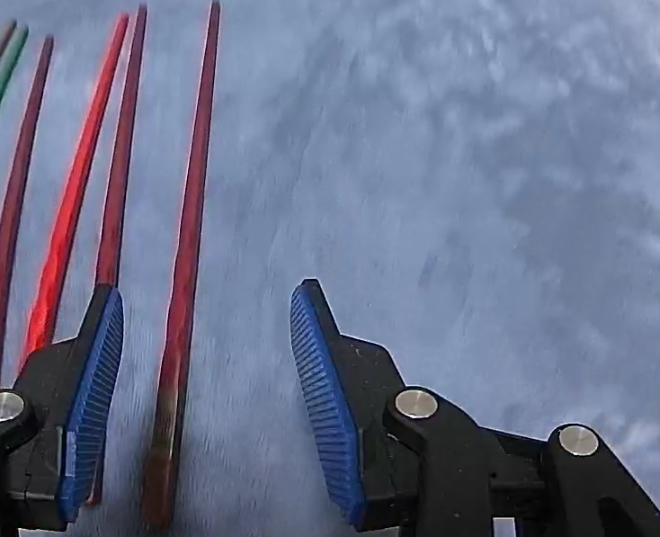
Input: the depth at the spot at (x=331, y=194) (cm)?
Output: 20.0
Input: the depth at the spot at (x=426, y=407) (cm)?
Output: 8.6
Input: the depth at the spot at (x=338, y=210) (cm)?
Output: 19.7
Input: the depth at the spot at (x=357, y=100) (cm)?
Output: 22.5
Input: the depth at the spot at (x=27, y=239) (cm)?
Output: 18.5
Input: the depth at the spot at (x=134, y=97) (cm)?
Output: 22.1
